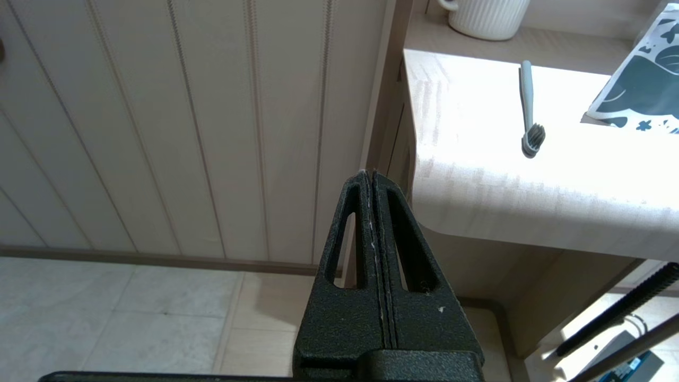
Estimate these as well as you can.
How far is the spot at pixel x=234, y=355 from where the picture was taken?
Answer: 91.8 cm
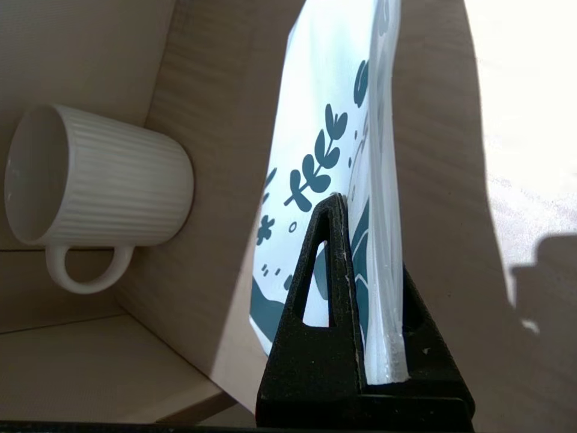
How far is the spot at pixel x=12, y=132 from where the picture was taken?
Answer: 28.0 cm
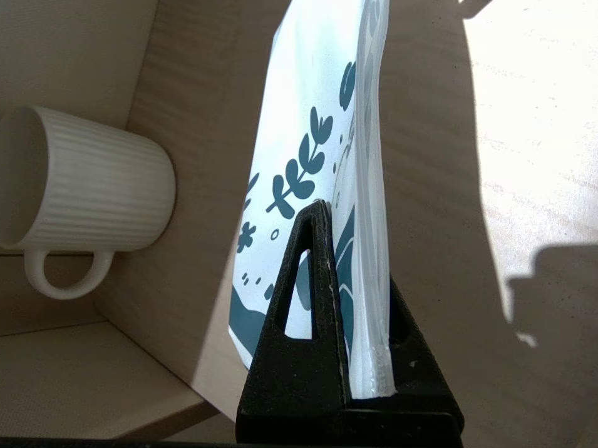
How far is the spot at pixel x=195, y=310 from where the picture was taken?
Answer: 29.5 cm
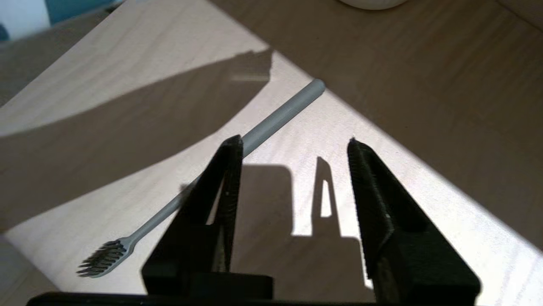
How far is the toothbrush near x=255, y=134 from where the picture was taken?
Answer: 17.8 cm
